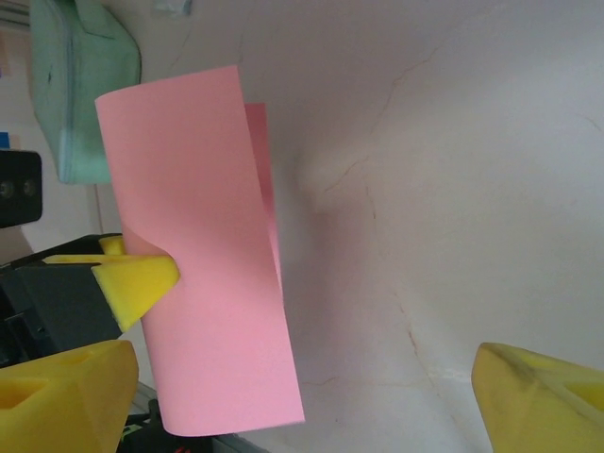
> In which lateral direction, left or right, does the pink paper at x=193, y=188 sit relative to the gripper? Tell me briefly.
To reach the pink paper at x=193, y=188, the hand has to go left.
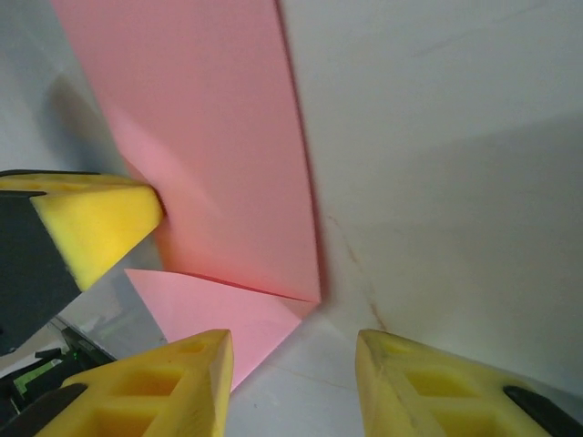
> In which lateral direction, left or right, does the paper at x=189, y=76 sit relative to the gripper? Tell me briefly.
To reach the paper at x=189, y=76, the hand has to go left.
